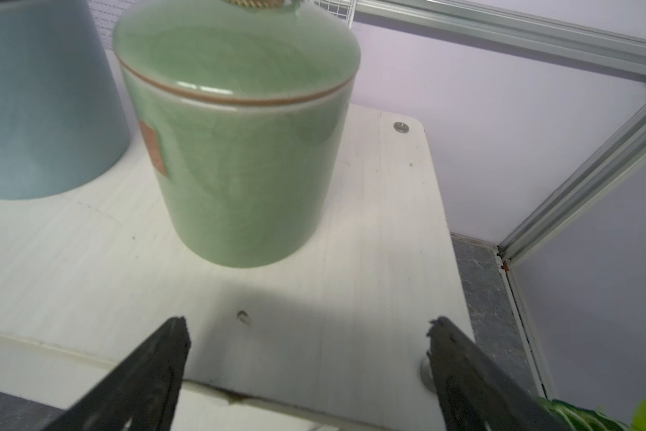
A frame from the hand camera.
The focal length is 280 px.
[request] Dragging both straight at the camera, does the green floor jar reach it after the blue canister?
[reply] No.
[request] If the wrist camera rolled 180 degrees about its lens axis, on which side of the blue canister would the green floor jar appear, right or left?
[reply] Left.
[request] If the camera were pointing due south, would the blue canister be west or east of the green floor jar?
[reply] East.
